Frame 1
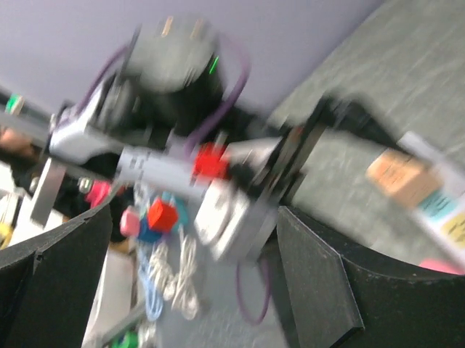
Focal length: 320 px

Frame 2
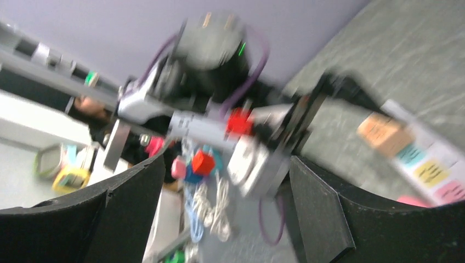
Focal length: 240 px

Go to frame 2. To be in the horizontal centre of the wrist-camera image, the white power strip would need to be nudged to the left.
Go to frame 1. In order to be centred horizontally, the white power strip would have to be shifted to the left.
